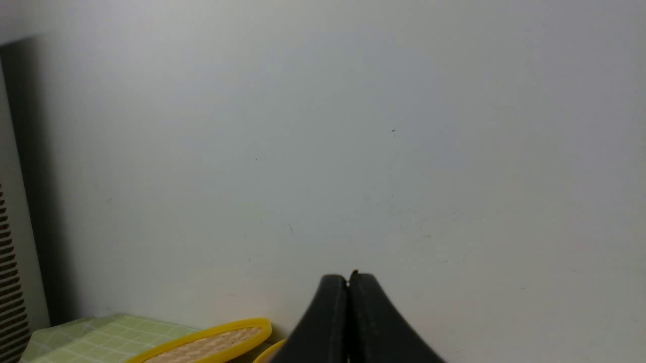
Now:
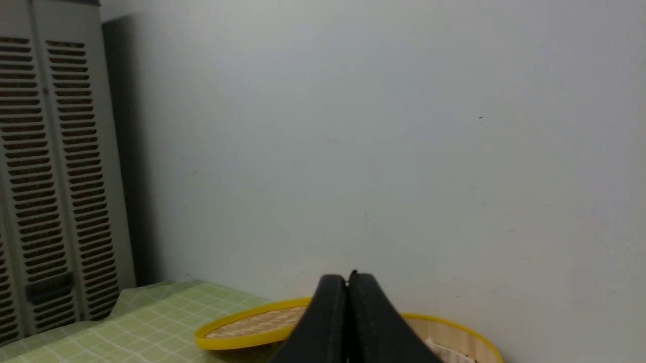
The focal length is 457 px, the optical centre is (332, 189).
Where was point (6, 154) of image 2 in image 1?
out of view
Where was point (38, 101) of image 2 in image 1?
out of view
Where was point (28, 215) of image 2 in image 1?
out of view
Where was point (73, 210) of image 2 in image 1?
out of view
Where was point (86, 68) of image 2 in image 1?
out of view
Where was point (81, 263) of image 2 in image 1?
out of view
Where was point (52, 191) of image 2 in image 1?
out of view
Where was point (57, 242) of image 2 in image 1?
out of view
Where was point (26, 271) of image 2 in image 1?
out of view
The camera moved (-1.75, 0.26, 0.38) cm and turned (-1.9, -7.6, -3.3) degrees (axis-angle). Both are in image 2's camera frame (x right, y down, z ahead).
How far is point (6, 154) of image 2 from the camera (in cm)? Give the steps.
Match in image 1: out of view, so can't triangulate
Depth ≈ 57.8 cm
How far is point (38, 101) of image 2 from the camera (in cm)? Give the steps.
Match in image 1: out of view, so can't triangulate
Depth ≈ 61.4 cm
